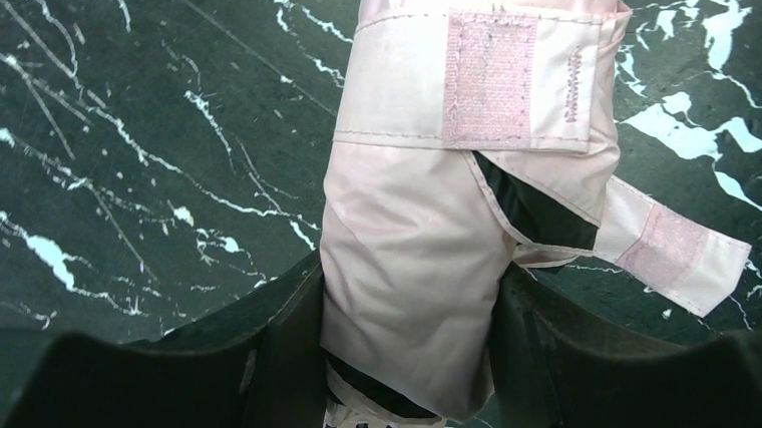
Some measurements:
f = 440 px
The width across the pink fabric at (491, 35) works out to 19 mm.
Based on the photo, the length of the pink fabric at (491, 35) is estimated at 28 mm.
